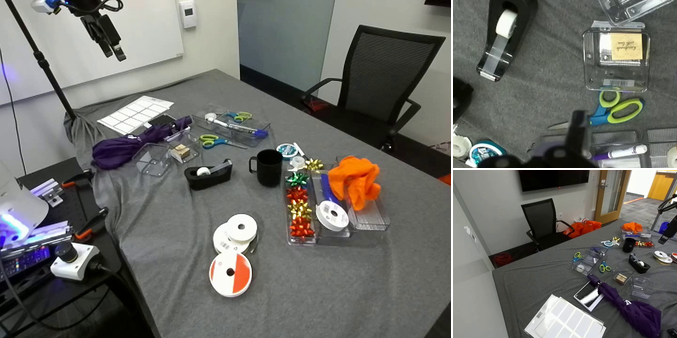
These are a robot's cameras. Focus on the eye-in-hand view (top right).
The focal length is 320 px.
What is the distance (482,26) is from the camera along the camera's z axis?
58.8 centimetres

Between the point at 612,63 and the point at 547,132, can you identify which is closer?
the point at 612,63

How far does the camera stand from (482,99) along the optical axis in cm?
66.4

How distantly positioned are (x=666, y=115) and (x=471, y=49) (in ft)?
1.231

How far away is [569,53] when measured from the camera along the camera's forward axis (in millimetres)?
568

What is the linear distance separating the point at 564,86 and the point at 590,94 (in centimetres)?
5.1

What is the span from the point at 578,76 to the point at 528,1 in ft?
0.531

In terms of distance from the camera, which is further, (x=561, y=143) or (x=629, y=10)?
(x=561, y=143)

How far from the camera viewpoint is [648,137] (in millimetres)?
604

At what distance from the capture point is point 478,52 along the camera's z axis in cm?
61.5

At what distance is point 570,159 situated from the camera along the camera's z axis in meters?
0.113

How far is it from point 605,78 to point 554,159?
411 millimetres

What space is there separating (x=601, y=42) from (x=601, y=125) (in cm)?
18.6

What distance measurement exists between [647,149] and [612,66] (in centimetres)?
18.8

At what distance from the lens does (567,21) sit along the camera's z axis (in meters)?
0.541

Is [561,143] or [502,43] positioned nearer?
[502,43]

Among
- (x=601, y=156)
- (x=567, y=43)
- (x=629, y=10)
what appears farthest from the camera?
(x=601, y=156)

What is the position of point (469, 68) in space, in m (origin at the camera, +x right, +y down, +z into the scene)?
(-0.173, -0.028, 0.636)

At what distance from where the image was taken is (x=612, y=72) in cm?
51.9

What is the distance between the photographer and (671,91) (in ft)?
1.809

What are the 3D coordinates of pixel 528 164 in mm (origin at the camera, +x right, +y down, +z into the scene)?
(-13, 29, 118)

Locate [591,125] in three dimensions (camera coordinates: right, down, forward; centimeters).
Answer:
(5.1, 8.0, 61.2)

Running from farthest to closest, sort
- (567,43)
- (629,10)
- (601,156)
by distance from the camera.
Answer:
(601,156)
(567,43)
(629,10)
